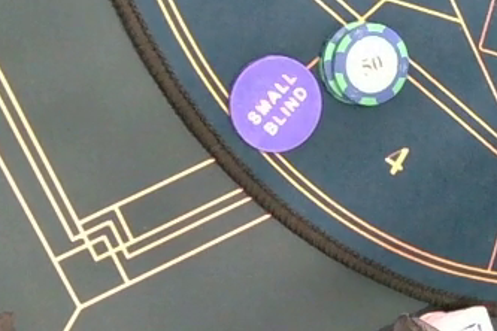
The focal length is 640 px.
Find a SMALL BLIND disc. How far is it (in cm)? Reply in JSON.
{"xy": [275, 102], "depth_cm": 31.9}
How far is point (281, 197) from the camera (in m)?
0.34
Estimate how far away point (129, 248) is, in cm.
32.7
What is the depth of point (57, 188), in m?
0.31
